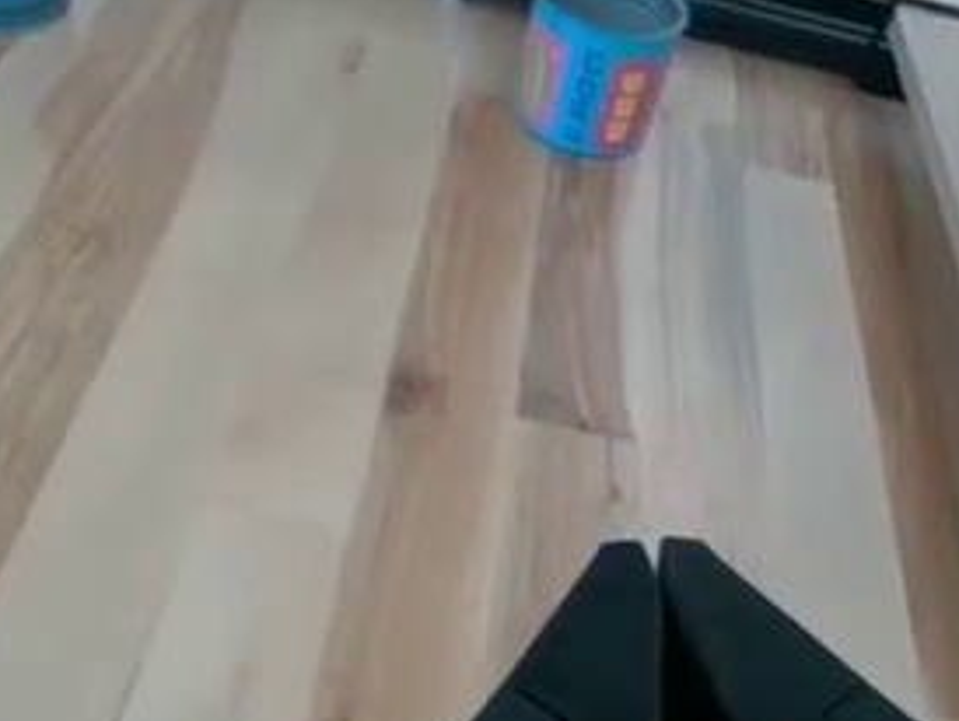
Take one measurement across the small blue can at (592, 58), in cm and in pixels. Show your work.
Actual span ≈ 6.1 cm
Edge pixels: (527, 46), (668, 74)
Span in pixels = √((668 - 527)² + (74 - 46)²) = 144 px
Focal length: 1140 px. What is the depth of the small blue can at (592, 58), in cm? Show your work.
Depth = focal length · actual span / span in pixels = 1140 · 6.1 / 144 = 48.3 cm
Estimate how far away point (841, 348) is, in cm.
45.3
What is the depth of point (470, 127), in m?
0.499
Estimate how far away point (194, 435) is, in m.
0.354
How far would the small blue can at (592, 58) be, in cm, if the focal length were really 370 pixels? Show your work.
Depth = focal length · actual span / span in pixels = 370 · 6.1 / 144 = 15.7 cm
